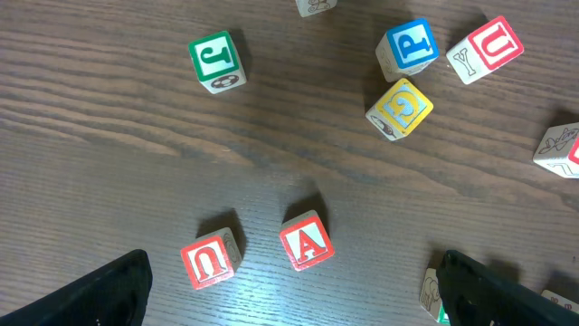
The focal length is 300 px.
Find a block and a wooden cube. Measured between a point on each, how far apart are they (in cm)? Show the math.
Block: pixel (491, 46), depth ≈ 20.1 cm
Wooden cube: pixel (212, 256), depth ≈ 19.9 cm
Gap in the image plane ≈ 24.0 cm
Depth gap = 20.1 − 19.9 = 0.2 cm
Total distance = √(gap in the image plane² + depth gap²) = √(24.0² + 0.2²) = 24.0 cm
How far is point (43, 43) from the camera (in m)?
0.237
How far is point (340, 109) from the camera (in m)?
0.231
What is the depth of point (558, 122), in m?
0.228
